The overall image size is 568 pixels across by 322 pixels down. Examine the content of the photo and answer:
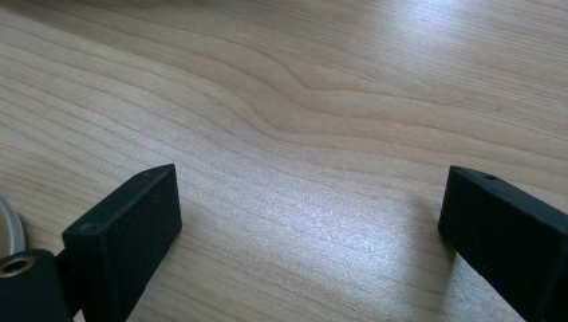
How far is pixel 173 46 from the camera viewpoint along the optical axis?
7.03 inches

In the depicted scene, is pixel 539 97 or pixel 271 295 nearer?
pixel 271 295

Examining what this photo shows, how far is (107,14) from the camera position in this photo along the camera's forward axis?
0.19 m

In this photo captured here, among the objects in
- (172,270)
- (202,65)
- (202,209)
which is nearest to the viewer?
(172,270)

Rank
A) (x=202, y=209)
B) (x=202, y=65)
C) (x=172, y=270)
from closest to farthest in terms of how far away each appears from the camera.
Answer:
(x=172, y=270) → (x=202, y=209) → (x=202, y=65)

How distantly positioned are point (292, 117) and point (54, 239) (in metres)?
0.12

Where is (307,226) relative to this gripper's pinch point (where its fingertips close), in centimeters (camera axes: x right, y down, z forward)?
(0.1, 2.2, 1.5)

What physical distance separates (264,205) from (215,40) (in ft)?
0.36

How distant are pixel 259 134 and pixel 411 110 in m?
0.08

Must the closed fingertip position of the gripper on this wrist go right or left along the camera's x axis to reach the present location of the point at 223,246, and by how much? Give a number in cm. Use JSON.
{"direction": "left", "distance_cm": 3.6}

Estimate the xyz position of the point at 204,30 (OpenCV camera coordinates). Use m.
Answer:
(-0.051, -0.083, 0.185)

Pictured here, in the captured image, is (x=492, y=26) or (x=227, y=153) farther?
(x=492, y=26)

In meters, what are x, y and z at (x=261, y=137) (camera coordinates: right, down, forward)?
(-0.011, -0.012, 0.147)

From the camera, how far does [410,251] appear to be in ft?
0.41

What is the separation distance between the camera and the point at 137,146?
0.15m

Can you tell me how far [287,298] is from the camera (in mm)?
119

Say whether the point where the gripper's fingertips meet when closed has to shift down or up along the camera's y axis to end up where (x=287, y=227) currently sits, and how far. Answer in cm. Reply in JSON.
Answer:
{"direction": "down", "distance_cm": 2.3}

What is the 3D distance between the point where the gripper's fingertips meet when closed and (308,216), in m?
0.03

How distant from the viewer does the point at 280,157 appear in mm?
142

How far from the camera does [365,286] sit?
0.12 metres

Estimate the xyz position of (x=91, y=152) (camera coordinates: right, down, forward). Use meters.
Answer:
(-0.095, -0.004, 0.144)

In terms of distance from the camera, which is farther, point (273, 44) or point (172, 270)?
point (273, 44)

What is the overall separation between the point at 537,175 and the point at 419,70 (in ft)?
0.26

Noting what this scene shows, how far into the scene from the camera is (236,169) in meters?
0.14

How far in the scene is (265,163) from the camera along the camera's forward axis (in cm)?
14.2

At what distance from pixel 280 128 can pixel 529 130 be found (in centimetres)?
13.0

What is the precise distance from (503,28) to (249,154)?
0.602 ft
